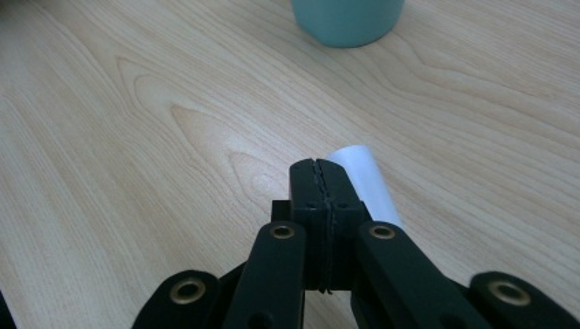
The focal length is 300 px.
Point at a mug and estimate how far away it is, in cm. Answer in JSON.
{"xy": [348, 21], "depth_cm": 17.5}
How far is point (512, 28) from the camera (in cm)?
18.2
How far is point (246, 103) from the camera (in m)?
0.183
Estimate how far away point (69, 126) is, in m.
0.194
